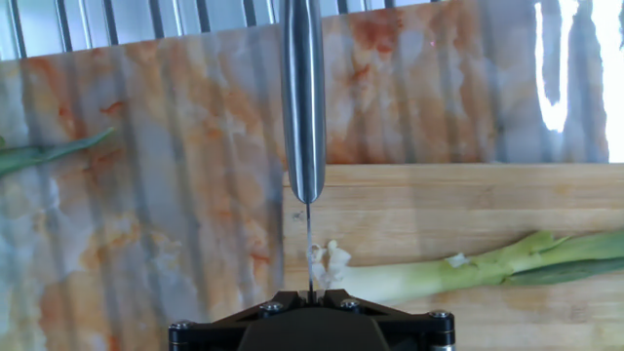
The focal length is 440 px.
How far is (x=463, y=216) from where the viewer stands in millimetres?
382

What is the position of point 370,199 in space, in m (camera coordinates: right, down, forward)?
(0.047, 0.015, 0.378)

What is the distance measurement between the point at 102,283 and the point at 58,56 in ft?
0.665

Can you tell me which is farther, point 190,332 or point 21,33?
point 21,33

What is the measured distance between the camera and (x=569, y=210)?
1.256 feet

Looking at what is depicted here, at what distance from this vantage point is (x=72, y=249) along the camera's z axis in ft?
1.293

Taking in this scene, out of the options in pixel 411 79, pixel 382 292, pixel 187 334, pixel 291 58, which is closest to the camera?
pixel 187 334

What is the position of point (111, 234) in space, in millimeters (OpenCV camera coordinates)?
(-182, 47, 394)

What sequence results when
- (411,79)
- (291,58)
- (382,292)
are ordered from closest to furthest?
(291,58) < (382,292) < (411,79)

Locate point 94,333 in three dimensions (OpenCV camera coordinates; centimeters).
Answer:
(-20.0, 13.7, 39.9)

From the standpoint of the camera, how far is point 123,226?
0.394 meters

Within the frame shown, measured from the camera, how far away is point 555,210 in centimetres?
38.3

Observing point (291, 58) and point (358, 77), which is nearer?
point (291, 58)

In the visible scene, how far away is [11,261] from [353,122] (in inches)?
13.00

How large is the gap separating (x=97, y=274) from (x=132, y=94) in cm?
16.3

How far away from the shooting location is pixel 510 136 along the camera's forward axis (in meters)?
0.393

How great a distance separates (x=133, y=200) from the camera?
0.392 metres

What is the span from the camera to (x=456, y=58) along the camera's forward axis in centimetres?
38.8

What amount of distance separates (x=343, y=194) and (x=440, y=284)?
110 mm

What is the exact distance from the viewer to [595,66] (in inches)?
15.35

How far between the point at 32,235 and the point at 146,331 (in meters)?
0.133

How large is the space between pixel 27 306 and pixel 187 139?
0.686 ft

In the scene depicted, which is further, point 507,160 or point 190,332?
point 507,160
